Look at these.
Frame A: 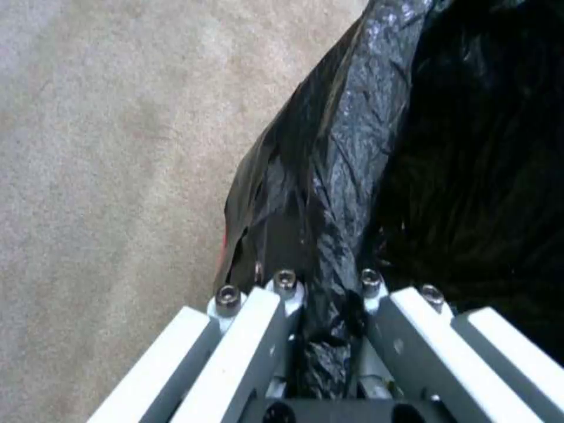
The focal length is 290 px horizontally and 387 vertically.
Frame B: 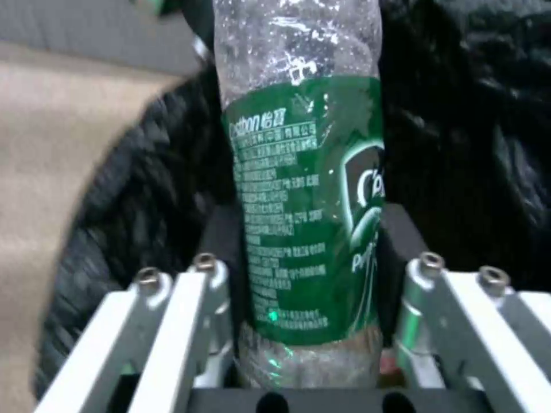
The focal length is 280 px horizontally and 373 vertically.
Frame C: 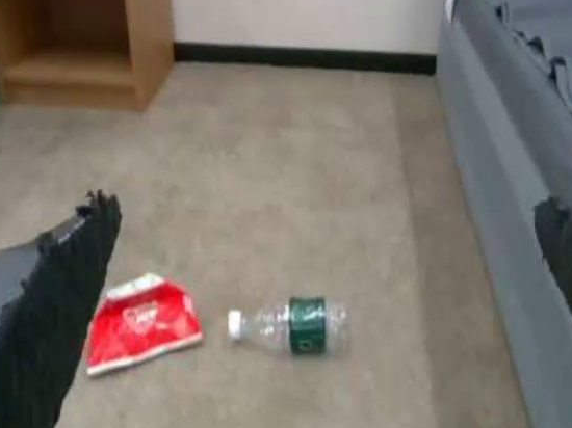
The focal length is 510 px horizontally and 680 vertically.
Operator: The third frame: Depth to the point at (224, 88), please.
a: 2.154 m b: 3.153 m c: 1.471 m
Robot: c
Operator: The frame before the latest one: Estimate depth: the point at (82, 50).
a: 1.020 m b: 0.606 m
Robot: b
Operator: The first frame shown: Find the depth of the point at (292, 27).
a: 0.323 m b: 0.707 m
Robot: b
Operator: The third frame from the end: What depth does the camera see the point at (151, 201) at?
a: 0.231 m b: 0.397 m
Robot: b
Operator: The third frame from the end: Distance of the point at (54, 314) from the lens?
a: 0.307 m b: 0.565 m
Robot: a
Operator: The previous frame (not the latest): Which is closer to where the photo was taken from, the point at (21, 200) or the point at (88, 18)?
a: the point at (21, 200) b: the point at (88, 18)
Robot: a
